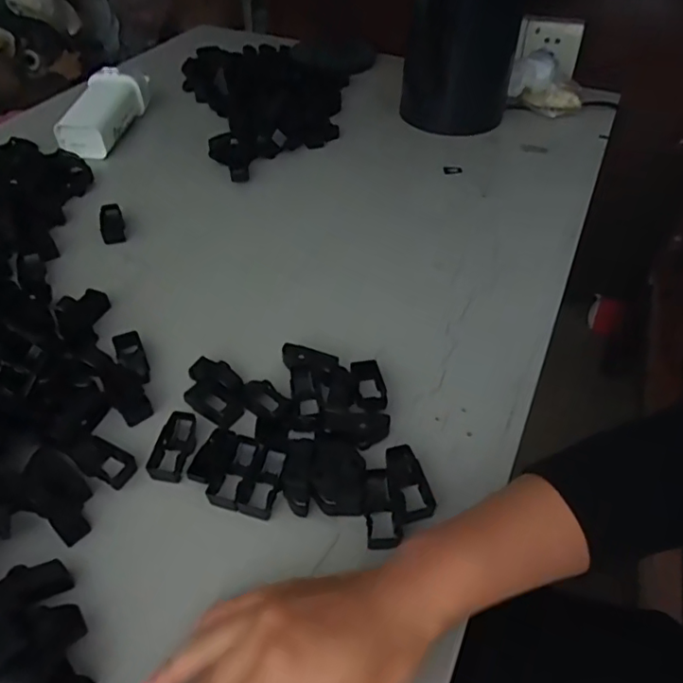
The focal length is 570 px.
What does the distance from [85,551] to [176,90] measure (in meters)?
0.762

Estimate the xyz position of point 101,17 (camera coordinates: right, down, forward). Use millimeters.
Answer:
(-949, -1282, 2253)

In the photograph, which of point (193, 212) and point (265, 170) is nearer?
point (193, 212)

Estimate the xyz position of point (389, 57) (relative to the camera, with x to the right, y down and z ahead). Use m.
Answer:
(0.086, -0.512, 1.027)

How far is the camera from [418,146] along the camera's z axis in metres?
0.784

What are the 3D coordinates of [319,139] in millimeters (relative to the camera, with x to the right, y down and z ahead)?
(-31, -280, 790)

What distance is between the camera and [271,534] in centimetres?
38.0

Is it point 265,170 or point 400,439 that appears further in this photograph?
point 265,170

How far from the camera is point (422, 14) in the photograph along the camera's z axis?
2.419 feet

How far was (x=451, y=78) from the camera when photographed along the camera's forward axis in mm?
828

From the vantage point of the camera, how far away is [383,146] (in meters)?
0.785

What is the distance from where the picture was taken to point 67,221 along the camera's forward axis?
2.098ft

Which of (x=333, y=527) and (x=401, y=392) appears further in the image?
(x=401, y=392)

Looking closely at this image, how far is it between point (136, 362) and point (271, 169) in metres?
0.359

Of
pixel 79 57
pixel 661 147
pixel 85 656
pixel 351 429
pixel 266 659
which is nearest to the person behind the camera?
pixel 266 659

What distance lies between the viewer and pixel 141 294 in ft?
1.816

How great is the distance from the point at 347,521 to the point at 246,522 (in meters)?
0.068

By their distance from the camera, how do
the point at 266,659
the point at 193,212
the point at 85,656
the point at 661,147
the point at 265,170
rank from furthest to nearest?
the point at 661,147
the point at 265,170
the point at 193,212
the point at 85,656
the point at 266,659

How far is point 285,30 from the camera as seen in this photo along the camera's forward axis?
116.7cm

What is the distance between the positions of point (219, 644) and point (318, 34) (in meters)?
1.133

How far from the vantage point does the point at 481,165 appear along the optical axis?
736 mm

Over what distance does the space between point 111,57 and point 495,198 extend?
2207 mm

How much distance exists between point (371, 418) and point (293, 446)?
0.063m
